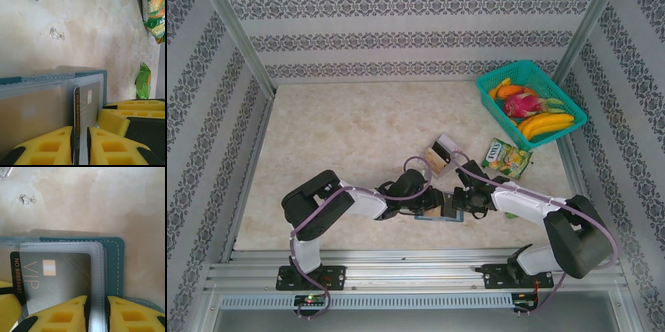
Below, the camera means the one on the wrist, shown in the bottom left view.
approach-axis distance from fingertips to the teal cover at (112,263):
7 mm
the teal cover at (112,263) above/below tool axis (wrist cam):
up by 26 mm
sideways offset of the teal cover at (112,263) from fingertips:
right by 10 mm
